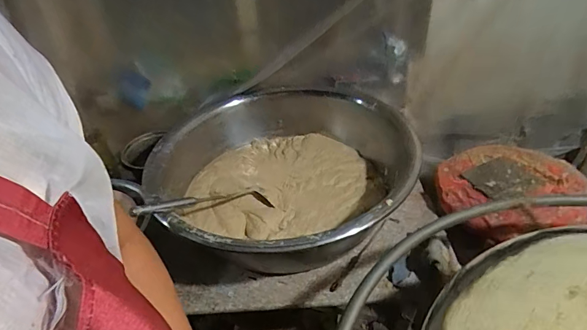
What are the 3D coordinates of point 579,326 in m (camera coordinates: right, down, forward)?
(0.332, 0.188, 0.448)

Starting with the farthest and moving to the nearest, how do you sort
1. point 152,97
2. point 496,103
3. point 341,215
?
point 496,103
point 152,97
point 341,215

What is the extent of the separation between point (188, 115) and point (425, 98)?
89.5 centimetres

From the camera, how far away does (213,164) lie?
104.9cm

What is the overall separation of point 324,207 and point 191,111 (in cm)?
51.7

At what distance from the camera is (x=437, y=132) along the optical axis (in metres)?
1.125

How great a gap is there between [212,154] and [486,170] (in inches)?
27.57

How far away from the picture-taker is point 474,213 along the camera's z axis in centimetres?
62.9

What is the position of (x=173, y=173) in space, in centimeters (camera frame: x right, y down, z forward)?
(-30.3, 2.3, 97.5)

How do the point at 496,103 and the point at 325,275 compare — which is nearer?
the point at 325,275

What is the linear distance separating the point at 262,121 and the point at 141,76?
36.0 cm

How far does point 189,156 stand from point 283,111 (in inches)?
11.91

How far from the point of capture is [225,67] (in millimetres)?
1116

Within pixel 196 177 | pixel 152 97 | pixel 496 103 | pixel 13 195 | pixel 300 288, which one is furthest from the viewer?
pixel 496 103

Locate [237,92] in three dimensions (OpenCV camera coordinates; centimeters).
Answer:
(-15.9, -20.8, 110.1)

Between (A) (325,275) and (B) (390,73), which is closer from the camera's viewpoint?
(A) (325,275)

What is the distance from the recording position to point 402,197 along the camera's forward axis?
2.302 ft

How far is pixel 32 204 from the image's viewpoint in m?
0.174

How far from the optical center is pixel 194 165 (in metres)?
1.032

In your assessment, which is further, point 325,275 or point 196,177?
point 196,177

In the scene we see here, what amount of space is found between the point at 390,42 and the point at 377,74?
105 mm

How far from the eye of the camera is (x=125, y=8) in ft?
3.238

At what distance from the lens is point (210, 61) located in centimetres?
111.0
